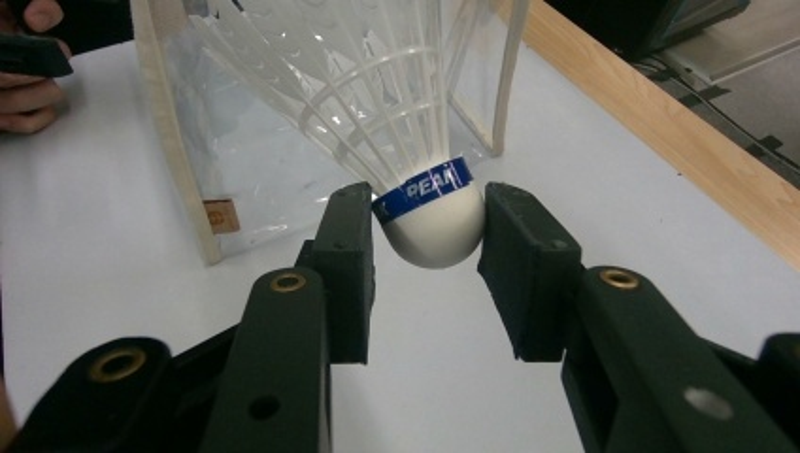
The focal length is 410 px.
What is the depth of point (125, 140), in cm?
35.5
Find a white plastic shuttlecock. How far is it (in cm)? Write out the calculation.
Pixel: (336, 59)
Edges: (319, 145), (439, 32)
Size in pixels = √((439 - 319)² + (145 - 32)²) = 165 px
True size ≈ 3.9 cm
Distance from the camera = focal length · true size / size in pixels = 410 · 3.9 / 165 = 9.7 cm
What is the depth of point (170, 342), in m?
0.263
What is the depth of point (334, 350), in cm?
8.3
